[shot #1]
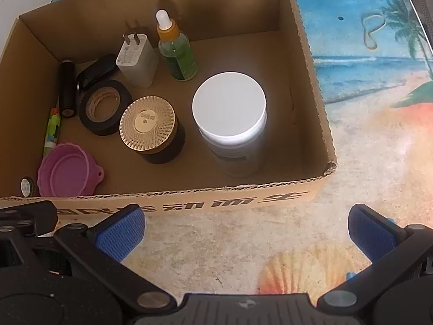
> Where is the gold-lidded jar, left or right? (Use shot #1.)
Left.
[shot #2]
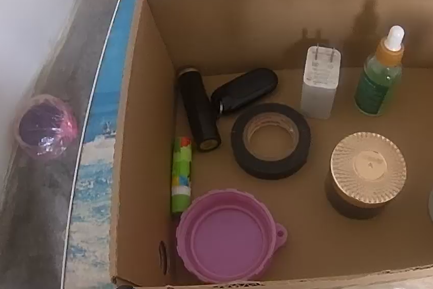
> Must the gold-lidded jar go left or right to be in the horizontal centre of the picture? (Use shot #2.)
Left.
